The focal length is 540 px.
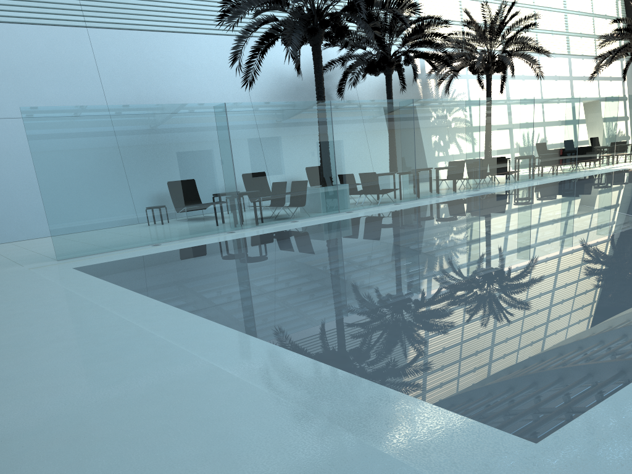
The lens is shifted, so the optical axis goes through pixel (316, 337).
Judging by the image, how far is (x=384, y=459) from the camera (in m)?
2.38

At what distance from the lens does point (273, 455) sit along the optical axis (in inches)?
98.8

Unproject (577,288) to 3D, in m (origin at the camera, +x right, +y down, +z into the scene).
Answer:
(2.40, -0.45, 4.93)

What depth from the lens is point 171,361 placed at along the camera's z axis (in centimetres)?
391

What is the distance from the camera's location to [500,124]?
1678 cm

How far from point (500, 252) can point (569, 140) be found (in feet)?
49.9

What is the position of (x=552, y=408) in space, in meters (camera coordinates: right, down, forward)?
(1.22, 0.37, 2.78)

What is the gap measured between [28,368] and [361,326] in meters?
2.60

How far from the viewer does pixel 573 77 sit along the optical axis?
3057 cm

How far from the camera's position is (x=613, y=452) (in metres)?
2.32

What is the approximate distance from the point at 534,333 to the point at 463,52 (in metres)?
23.4

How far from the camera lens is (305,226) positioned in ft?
38.9

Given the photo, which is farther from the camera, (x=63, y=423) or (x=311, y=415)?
(x=63, y=423)

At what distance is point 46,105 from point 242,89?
6476 millimetres

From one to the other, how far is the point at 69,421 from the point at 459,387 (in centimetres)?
226

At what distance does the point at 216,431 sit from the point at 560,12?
35791 mm

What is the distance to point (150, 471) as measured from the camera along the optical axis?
8.11 feet

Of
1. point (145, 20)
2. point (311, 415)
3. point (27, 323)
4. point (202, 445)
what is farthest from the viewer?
point (145, 20)

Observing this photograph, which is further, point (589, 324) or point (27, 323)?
point (27, 323)

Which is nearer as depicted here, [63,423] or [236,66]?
[63,423]

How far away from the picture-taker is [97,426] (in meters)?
2.99

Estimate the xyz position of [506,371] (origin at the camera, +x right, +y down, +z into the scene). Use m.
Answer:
(1.16, 0.21, 3.29)

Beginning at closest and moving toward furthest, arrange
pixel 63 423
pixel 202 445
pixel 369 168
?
pixel 202 445
pixel 63 423
pixel 369 168
